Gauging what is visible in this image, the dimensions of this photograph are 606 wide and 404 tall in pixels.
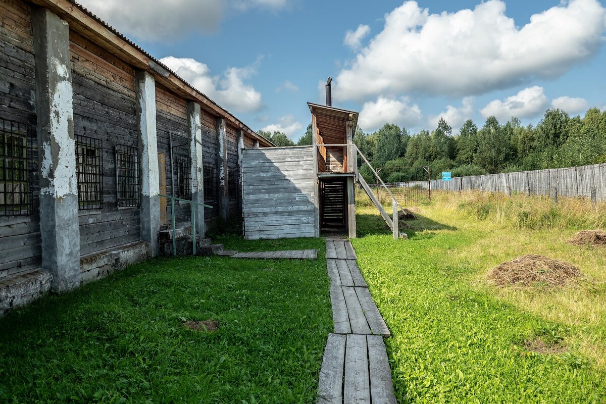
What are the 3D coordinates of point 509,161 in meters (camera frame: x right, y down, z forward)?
(33.41, -6.50, 55.53)

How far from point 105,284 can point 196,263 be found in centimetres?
195

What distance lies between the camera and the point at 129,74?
7523mm

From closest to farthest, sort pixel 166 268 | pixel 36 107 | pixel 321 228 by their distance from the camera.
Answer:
pixel 36 107
pixel 166 268
pixel 321 228

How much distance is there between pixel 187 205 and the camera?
10391mm

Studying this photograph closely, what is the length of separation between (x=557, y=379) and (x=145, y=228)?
25.1 feet

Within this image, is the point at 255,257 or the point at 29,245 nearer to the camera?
the point at 29,245

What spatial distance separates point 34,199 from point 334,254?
20.1ft

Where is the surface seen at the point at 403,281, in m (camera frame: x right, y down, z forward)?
(1.80, 1.41, 6.11)

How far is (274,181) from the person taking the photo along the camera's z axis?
38.2ft

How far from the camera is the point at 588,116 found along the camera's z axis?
156 ft

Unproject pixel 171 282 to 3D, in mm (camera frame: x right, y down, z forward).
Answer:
(-2141, 1308, 5602)

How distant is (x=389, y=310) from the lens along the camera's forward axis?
4.73 m

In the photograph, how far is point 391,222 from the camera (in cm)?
1108

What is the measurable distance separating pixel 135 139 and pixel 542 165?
4084 cm

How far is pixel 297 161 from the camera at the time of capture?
11.6 meters

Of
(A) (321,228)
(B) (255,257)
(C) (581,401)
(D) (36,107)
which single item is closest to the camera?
(C) (581,401)

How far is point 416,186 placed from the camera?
3170 cm

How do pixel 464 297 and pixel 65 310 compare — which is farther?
pixel 464 297

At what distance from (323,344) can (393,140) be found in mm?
71818

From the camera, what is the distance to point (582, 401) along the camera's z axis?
2.74 m

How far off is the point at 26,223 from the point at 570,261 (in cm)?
951

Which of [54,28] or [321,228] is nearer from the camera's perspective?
[54,28]
